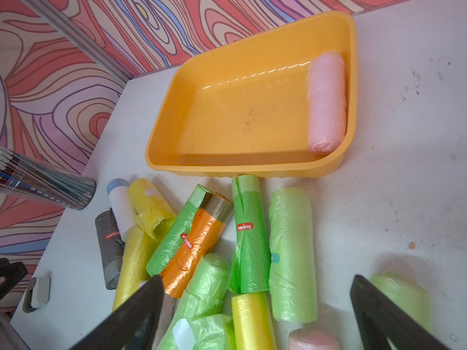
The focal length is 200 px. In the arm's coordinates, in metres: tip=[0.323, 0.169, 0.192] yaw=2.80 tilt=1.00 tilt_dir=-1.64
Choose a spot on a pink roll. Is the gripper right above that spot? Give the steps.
Pink roll: at (305, 339)
Spot straight below the gripper: (308, 285)
Offset right in the picture ≈ -0.007 m
Offset up in the picture ≈ -0.043 m
Picture right, in the arm's axes = (cos(yaw), sin(yaw)) = (cos(2.80), sin(2.80)) = (-0.942, 0.335)
Picture up, in the arm's axes = (-sin(yaw), cos(yaw)) = (-0.335, -0.942)
Move = offset right · picture right + offset up · picture up = -0.007 · (-0.942, 0.335) + (-0.043) · (-0.335, -0.942) = (0.021, 0.038) m
Target = tip + move = (0.323, 0.169) + (0.021, 0.038) = (0.344, 0.207) m
Length of the move = √(0.021² + 0.038²) = 0.043 m
Lined up (within 0.02 m)? 0.043 ≥ 0.02, so no
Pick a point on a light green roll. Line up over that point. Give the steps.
Light green roll: at (292, 269)
Spot straight below the gripper: (308, 285)
Offset right in the picture ≈ -0.015 m
Offset up in the picture ≈ 0.016 m
Picture right, in the arm's axes = (cos(yaw), sin(yaw)) = (cos(2.80), sin(2.80)) = (-0.942, 0.335)
Picture up, in the arm's axes = (-sin(yaw), cos(yaw)) = (-0.335, -0.942)
Move = offset right · picture right + offset up · picture up = -0.015 · (-0.942, 0.335) + 0.016 · (-0.335, -0.942) = (0.009, -0.020) m
Target = tip + move = (0.323, 0.169) + (0.009, -0.020) = (0.332, 0.149) m
Length of the move = √(0.009² + (-0.020)²) = 0.022 m
Lined up already (within 0.02 m)? 0.022 ≥ 0.02, so no
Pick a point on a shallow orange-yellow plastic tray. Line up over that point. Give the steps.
Shallow orange-yellow plastic tray: at (231, 124)
Spot straight below the gripper: (308, 285)
Offset right in the picture ≈ -0.129 m
Offset up in the picture ≈ 0.269 m
Picture right, in the arm's axes = (cos(yaw), sin(yaw)) = (cos(2.80), sin(2.80)) = (-0.942, 0.335)
Picture up, in the arm's axes = (-sin(yaw), cos(yaw)) = (-0.335, -0.942)
Move = offset right · picture right + offset up · picture up = -0.129 · (-0.942, 0.335) + 0.269 · (-0.335, -0.942) = (0.031, -0.297) m
Target = tip + move = (0.323, 0.169) + (0.031, -0.297) = (0.354, -0.128) m
Length of the move = √(0.031² + (-0.297)²) = 0.299 m
Lined up already (within 0.02 m)? 0.299 ≥ 0.02, so no
